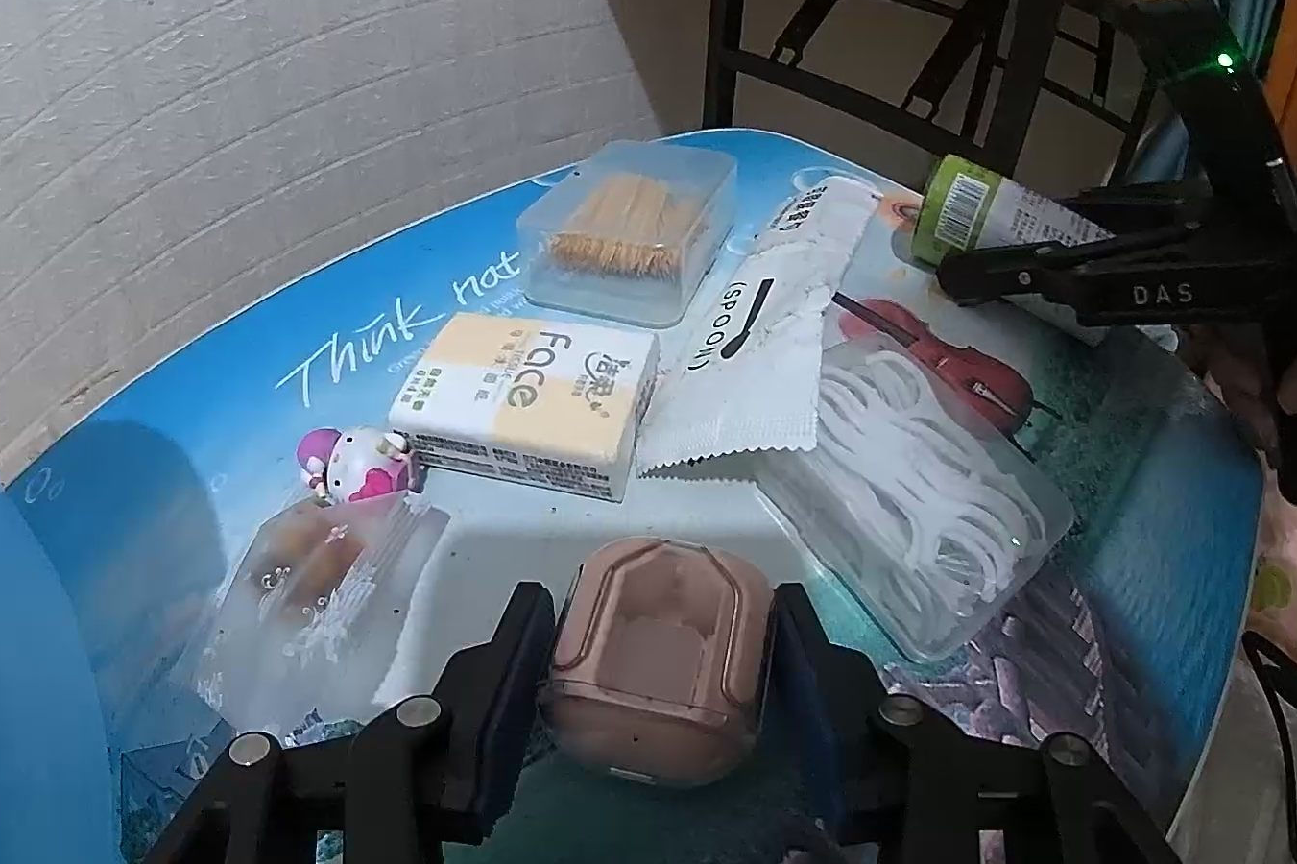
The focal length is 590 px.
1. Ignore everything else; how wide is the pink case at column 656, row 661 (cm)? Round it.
~4 cm
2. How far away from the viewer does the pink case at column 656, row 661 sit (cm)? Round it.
~9 cm
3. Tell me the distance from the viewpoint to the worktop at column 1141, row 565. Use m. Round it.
~0.13 m
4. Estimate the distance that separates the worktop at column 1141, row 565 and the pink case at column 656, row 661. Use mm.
~152 mm
